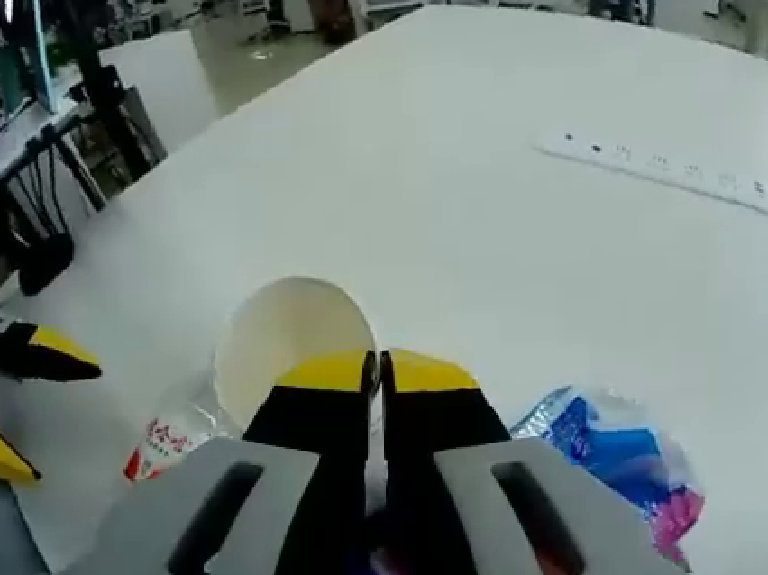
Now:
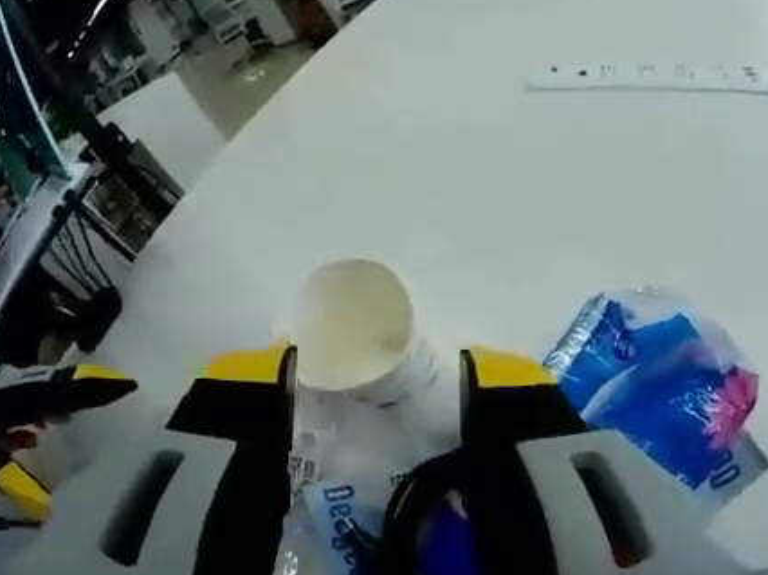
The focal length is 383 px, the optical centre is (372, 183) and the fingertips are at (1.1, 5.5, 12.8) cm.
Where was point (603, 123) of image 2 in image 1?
[603, 205]
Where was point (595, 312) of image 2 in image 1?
[559, 403]
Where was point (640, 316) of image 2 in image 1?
[604, 419]
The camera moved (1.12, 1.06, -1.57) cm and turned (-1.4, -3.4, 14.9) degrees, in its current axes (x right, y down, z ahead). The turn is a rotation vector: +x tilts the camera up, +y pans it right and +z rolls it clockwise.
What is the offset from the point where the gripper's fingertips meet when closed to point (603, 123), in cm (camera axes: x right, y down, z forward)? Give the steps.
In image 1: (603, 205)
Lens distortion: large, but it has little effect on this depth
Without the rotation = (603, 205) rotated by (1.4, 3.4, -14.9) degrees = (632, 131)
Parallax in x = 632 - 603 = 29 px
Pixels from centre = 632 - 372 = 260 px
Depth = (focal length * move right - pixels from centre * move ahead) / parallax = (383 * 1.12 - 260 * (-1.57)) / 29 = (428.96 - (-408.2)) / 29 = 837.16 / 29 = 28.9 cm
Right of the camera ~ 20.2 cm
Down from the camera ~ -5.3 cm
Offset = (right, down, depth) - fingertips = (20.2, -5.3, 28.9) - (1.1, 5.5, 12.8) = (19.1, -10.8, 16.1) cm
Between the fingers? no
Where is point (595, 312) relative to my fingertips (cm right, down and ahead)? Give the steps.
In image 1: (559, 403)
Lens distortion: too large to triangulate
Depth ~ 15.8 cm
Right of the camera ~ 11.0 cm
Down from the camera ~ 6.4 cm
Offset = (right, down, depth) - fingertips = (11.0, 6.4, 15.8) - (1.1, 5.5, 12.8) = (9.9, 0.9, 3.0) cm
Between the fingers? no
